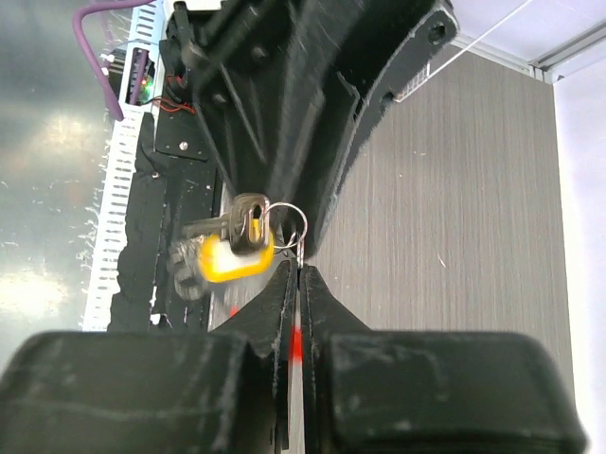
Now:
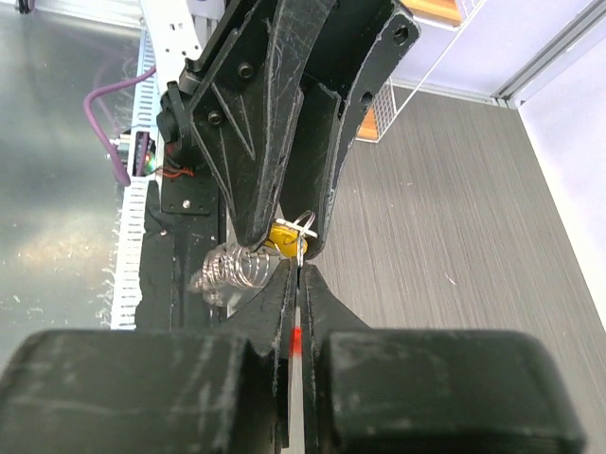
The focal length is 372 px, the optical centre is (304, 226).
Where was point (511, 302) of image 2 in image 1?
[493, 290]
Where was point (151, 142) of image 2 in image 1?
[150, 63]
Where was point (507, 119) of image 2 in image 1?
[540, 95]
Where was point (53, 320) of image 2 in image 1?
[30, 256]
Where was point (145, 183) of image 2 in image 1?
[139, 114]
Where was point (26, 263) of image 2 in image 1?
[1, 190]
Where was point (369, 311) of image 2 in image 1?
[356, 283]
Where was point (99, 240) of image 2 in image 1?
[84, 174]
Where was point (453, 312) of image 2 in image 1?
[436, 294]
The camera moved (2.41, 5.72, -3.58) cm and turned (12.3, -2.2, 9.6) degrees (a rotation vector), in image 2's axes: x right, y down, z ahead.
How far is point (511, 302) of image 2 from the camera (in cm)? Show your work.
Match in image 1: (493, 290)
Lens distortion: small
Corrected for the turn = (493, 290) rotated by (-12.3, 2.2, -9.6) degrees = (538, 341)
Shift in y = 341 - 302 = 39 px
Pixels from centre = 341 - 226 = 115 px
Depth = (focal length * move down - pixels from centre * move ahead) / shift = (372 * 5.72 - 115 * (-3.58)) / 39 = (2127.84 - (-411.7)) / 39 = 2539.54 / 39 = 65.1 cm
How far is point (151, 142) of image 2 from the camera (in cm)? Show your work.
Match in image 1: (150, 63)
Lens distortion: small
Corrected for the turn = (150, 63) rotated by (-12.3, 2.2, -9.6) degrees = (158, 177)
Shift in y = 177 - 142 = 35 px
Pixels from centre = 177 - 226 = -49 px
Depth = (focal length * move down - pixels from centre * move ahead) / shift = (372 * 5.72 - (-49) * (-3.58)) / 35 = (2127.84 - 175.42) / 35 = 1952.42 / 35 = 55.8 cm
